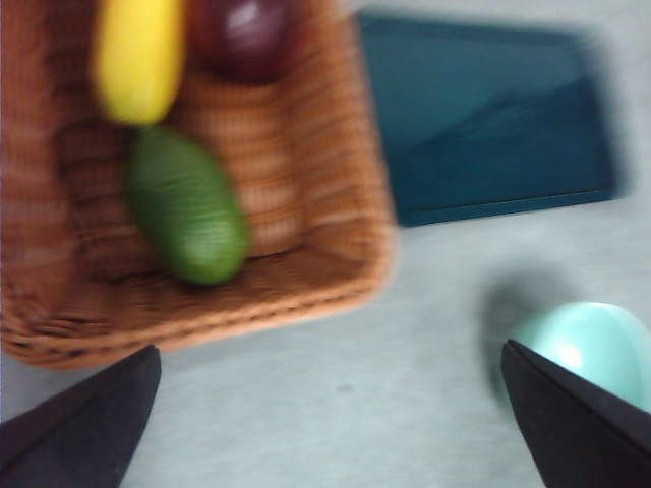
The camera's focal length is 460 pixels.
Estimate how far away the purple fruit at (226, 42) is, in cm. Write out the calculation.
True size ≈ 5.3 cm
Edge pixels: (189, 42), (288, 42)
Size in the image = 288 − 189 = 99 px
Depth = focal length × true size / size in the image = 460 × 5.3 / 99 = 24.6 cm
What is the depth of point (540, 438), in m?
0.103
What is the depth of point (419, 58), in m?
0.357
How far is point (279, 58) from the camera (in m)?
0.258
